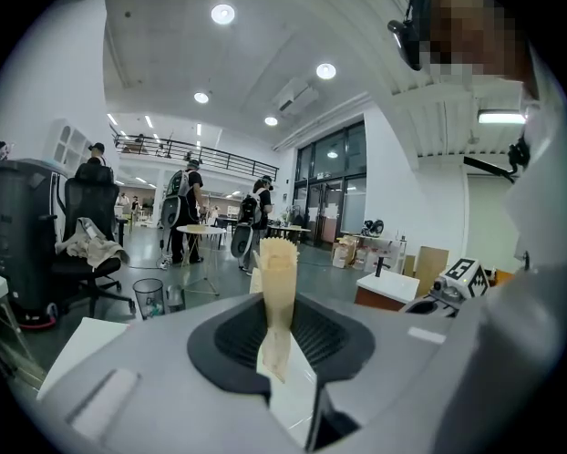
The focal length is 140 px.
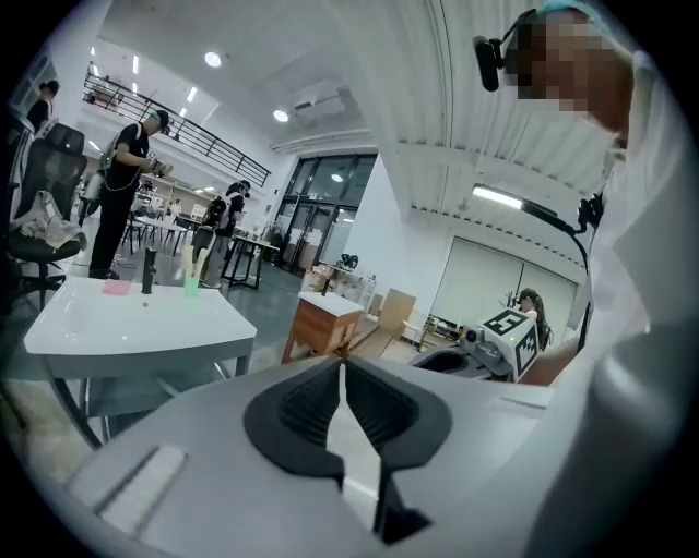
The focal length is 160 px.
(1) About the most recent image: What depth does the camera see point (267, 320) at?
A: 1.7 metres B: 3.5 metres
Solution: A
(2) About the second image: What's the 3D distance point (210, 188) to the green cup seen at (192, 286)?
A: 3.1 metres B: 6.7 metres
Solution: B
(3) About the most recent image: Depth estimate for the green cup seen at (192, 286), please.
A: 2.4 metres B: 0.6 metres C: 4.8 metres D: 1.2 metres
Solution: B
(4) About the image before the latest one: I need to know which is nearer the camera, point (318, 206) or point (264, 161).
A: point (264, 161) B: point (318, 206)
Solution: B
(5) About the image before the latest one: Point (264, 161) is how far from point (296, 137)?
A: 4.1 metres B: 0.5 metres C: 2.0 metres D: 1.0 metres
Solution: C
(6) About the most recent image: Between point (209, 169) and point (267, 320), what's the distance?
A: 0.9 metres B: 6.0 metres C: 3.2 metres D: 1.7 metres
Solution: B
